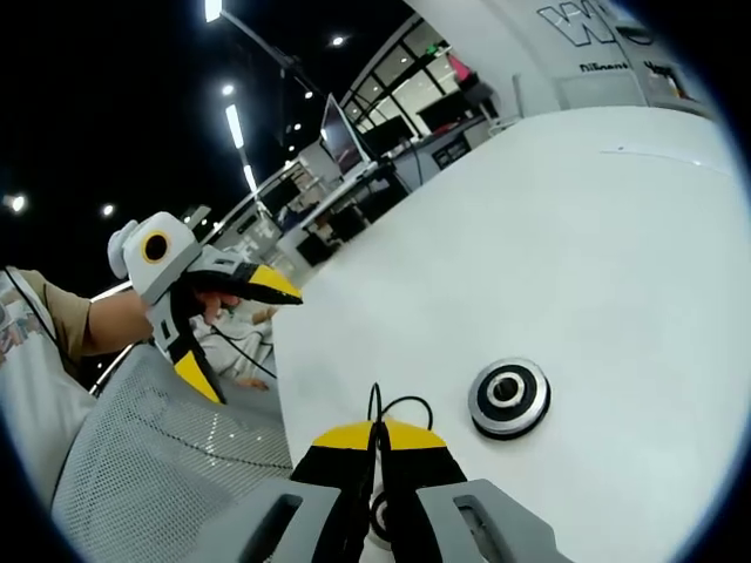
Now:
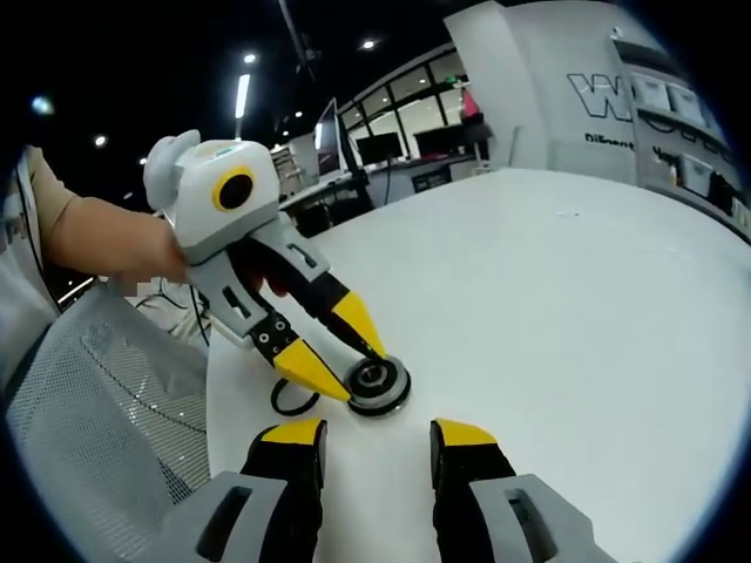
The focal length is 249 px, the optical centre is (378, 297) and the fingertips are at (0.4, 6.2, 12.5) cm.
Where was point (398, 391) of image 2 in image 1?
[541, 406]
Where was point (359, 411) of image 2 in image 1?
[493, 436]
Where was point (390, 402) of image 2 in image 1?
[533, 422]
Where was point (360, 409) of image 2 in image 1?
[495, 435]
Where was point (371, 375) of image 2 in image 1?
[503, 391]
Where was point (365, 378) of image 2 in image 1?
[497, 395]
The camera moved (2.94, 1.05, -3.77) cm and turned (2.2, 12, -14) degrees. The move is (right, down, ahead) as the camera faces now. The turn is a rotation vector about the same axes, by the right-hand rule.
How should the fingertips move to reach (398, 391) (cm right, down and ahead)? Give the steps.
Same point in image 1: (541, 406)
Lens distortion: too large to triangulate
Depth by eye ≈ 13.8 cm
Right of the camera ≈ 1.2 cm
Down from the camera ≈ 5.5 cm
Offset = (right, down, depth) - fingertips = (1.2, 5.5, 13.8) - (0.4, 6.2, 12.5) = (0.8, -0.7, 1.3) cm
Is that point where the fingertips would close? maybe
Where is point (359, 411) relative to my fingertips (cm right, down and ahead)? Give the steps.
Same point in image 1: (493, 436)
Lens distortion: too large to triangulate
Depth by eye ≈ 14.3 cm
Right of the camera ≈ -1.2 cm
Down from the camera ≈ 7.0 cm
Offset = (right, down, depth) - fingertips = (-1.2, 7.0, 14.3) - (0.4, 6.2, 12.5) = (-1.6, 0.8, 1.8) cm
Is that point where the fingertips would close? no
